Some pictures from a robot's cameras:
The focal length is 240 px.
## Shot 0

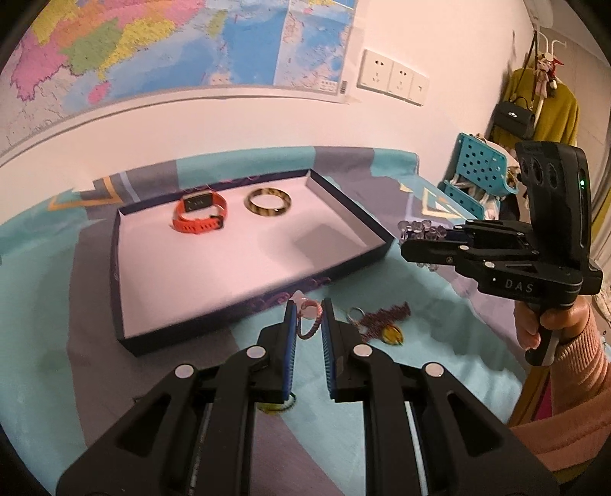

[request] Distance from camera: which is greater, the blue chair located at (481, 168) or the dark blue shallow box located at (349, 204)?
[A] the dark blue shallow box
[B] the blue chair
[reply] [B]
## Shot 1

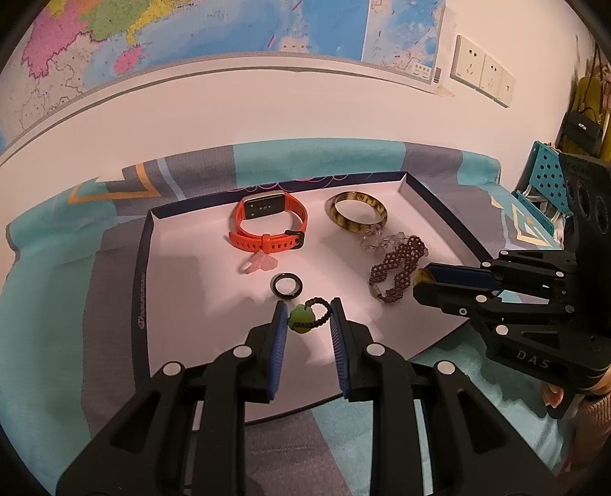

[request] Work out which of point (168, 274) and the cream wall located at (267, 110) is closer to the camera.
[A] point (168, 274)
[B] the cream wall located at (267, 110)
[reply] [A]
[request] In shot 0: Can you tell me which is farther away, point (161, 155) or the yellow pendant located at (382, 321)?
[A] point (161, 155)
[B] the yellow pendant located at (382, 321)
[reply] [A]
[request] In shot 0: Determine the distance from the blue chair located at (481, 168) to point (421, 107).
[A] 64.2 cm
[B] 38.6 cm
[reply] [B]
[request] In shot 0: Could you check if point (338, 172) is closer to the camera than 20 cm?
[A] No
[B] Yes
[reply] [A]
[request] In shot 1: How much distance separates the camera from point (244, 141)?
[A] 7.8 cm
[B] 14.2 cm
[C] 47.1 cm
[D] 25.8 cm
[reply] [D]
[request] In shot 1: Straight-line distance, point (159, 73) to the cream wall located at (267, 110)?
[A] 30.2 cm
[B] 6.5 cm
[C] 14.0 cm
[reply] [C]
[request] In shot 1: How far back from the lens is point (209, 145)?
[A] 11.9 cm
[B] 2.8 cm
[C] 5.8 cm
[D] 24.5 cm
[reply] [D]
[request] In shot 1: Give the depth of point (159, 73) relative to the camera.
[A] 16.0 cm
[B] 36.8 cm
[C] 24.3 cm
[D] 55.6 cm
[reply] [A]
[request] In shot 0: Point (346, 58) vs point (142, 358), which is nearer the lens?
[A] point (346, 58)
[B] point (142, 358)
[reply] [B]
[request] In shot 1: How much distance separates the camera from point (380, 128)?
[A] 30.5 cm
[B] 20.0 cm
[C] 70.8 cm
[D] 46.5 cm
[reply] [A]
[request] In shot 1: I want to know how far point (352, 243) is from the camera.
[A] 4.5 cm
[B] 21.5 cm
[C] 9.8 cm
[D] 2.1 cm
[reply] [B]
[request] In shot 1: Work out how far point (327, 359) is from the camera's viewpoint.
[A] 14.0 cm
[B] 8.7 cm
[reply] [A]
